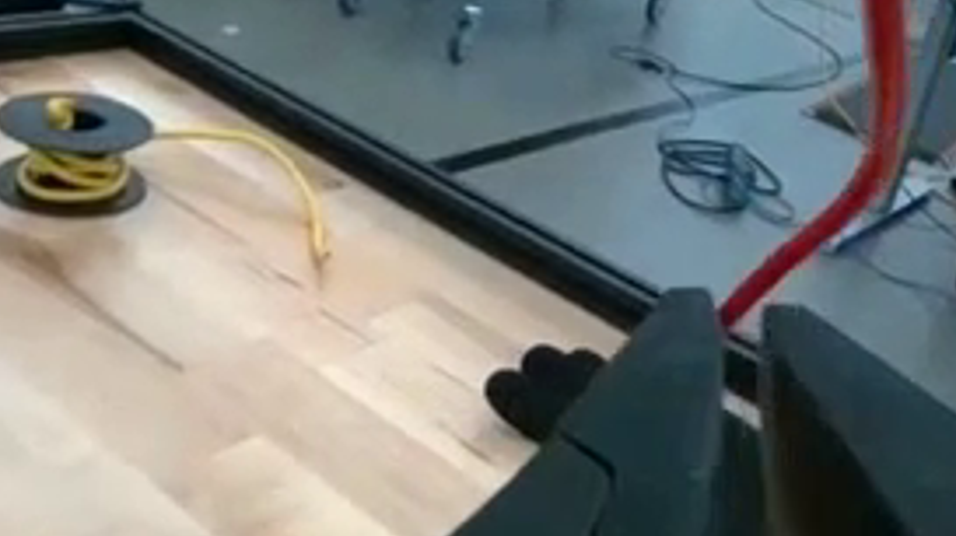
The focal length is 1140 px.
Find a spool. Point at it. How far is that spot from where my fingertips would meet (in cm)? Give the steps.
Where the fingertips would meet: pixel (745, 343), depth ≈ 10.9 cm
Spool: pixel (106, 131), depth ≈ 52.7 cm
Forward = object depth − fingertip depth = 52.7 − 10.9 = 41.8 cm
Right of the fingertips ≈ -25.6 cm
Down from the fingertips ≈ -2.7 cm
Straight-line distance = √(forward² + right² + down²) = √(41.8² + (-25.6)² + (-2.7)²) = 49.1 cm
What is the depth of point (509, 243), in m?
0.575
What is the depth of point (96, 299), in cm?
45.9
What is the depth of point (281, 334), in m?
0.471
